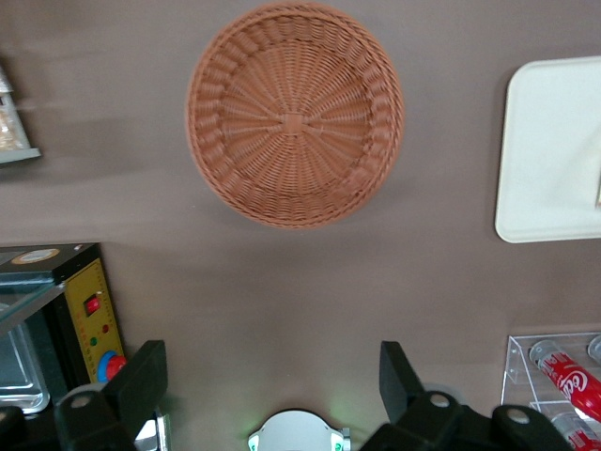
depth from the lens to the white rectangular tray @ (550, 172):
55.2 cm
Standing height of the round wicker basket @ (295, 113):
5.7 cm
